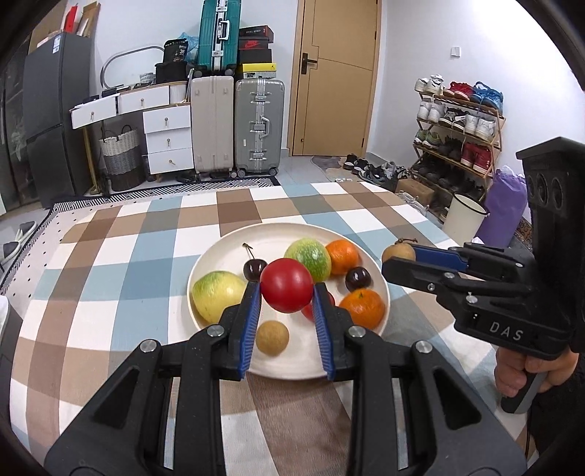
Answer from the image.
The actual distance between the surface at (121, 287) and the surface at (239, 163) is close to 5 feet.
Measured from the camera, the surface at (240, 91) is 4 feet away.
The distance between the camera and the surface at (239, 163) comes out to 5 feet.
